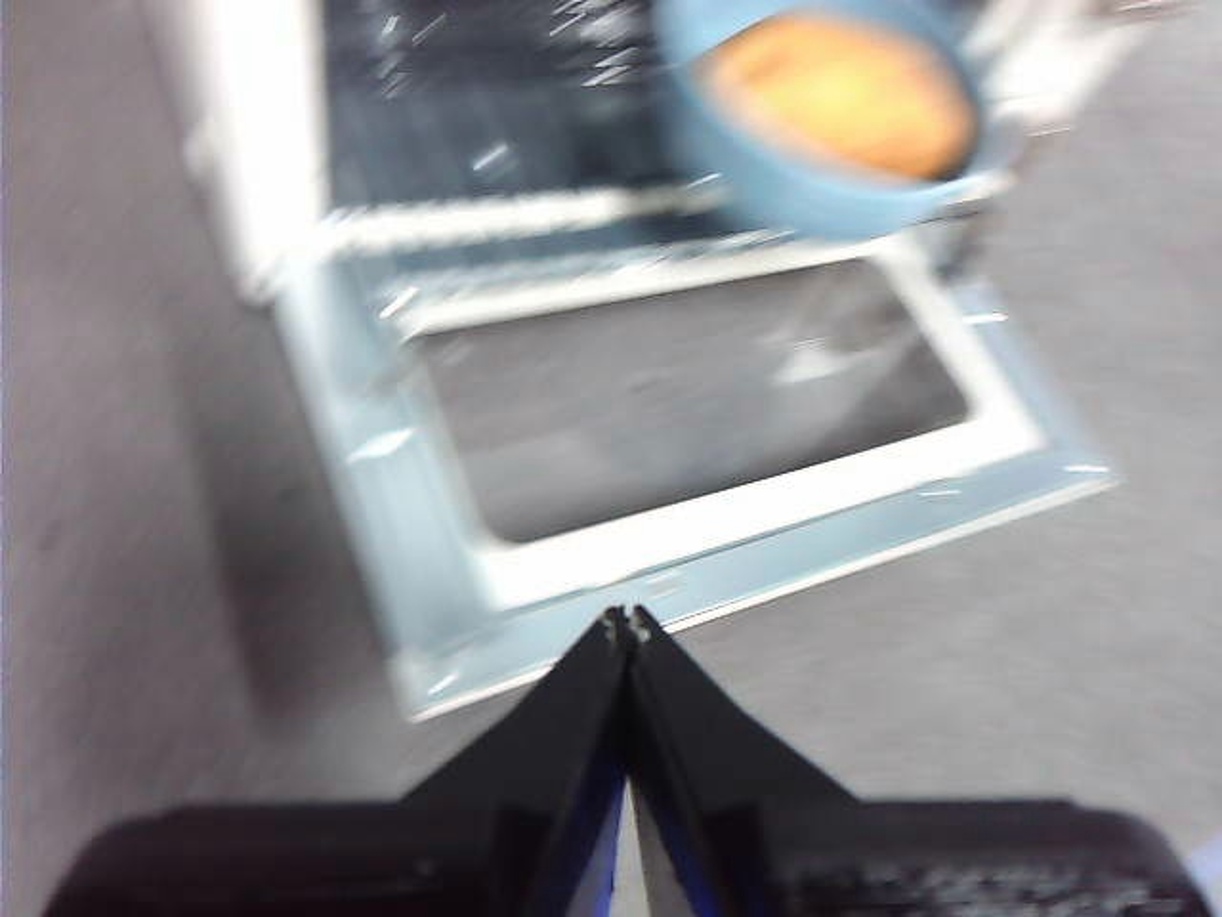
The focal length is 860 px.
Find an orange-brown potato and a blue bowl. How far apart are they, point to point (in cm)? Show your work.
Orange-brown potato: pixel (860, 94), depth ≈ 33.3 cm
Blue bowl: pixel (783, 190), depth ≈ 30.9 cm
Offset in the image plane ≈ 5.5 cm
Depth offset = 33.3 - 30.9 = 2.4 cm
Total distance = √(offset in the image plane² + depth offset²) = √(5.5² + 2.4²) = 6.0 cm
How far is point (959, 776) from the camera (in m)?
0.325
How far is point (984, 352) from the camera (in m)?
0.398
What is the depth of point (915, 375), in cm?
41.9
